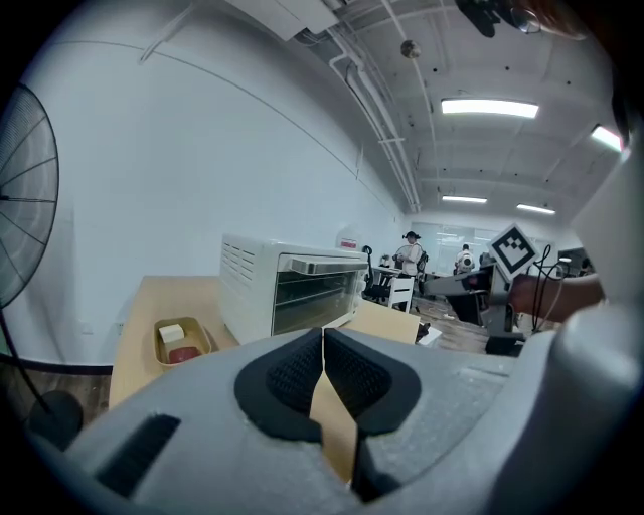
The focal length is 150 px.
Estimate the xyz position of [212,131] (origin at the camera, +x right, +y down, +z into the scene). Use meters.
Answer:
(-0.725, -0.825, 0.710)

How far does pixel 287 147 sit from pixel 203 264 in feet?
3.876

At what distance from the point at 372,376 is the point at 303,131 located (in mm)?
1806

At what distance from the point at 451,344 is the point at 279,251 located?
262.7 cm

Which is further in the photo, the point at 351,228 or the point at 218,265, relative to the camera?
the point at 351,228

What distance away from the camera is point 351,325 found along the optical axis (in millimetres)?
537

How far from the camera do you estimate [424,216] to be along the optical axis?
179.03 inches

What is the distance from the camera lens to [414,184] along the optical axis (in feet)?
9.884

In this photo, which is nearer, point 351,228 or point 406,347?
point 406,347

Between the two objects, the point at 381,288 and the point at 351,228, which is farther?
the point at 381,288

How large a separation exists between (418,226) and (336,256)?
17.776ft

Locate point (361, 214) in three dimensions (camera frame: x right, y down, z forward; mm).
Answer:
(651, -661, 2404)

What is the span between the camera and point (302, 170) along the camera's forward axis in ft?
4.489

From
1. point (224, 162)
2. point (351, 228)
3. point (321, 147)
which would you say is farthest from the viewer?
point (351, 228)

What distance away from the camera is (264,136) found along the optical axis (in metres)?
1.001

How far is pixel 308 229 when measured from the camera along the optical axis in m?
1.547

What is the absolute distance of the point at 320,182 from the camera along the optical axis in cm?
158.4

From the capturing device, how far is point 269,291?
250 mm

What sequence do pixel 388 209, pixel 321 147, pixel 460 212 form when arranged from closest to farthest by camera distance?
pixel 321 147 < pixel 388 209 < pixel 460 212

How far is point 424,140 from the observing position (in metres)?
2.576

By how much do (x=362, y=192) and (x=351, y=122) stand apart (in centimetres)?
115.1

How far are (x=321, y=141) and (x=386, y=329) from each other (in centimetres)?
187.8

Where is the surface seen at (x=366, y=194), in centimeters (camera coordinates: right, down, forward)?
(77.1, -104.1, 246.2)
